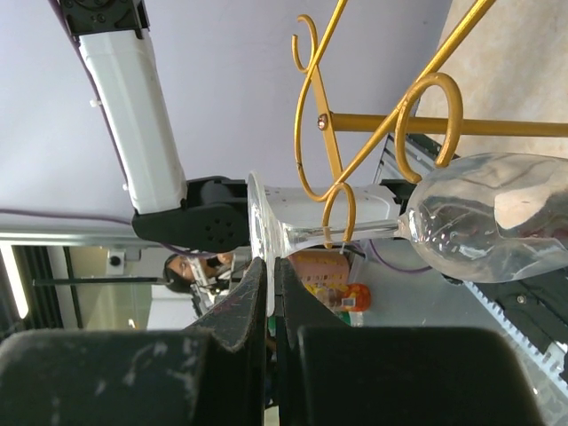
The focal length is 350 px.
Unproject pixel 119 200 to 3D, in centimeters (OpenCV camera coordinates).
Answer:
(-34.4, -3.3, 72.4)

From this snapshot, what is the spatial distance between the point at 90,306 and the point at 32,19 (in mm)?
4162

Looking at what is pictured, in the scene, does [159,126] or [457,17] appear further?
[457,17]

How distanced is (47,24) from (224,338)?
2.231 feet

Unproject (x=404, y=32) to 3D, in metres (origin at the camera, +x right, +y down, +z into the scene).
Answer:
(0.222, -0.338, 0.635)

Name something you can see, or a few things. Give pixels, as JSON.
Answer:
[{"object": "gold wire wine glass rack", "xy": [461, 125]}, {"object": "clear stemmed wine glass", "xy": [489, 221]}]

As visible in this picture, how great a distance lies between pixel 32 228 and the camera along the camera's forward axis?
0.717 m

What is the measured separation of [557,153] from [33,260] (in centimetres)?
397.9

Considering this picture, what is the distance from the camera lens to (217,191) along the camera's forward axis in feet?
1.404

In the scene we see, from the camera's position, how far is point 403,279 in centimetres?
69.0

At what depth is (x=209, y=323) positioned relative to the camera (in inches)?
3.13

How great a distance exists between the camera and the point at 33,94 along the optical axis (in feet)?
1.944

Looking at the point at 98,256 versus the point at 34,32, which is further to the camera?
the point at 98,256

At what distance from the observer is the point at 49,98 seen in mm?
599

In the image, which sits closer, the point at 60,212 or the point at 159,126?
the point at 159,126

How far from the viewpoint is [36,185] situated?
0.678 meters

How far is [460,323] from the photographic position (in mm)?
534

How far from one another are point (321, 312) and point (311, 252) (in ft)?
2.659
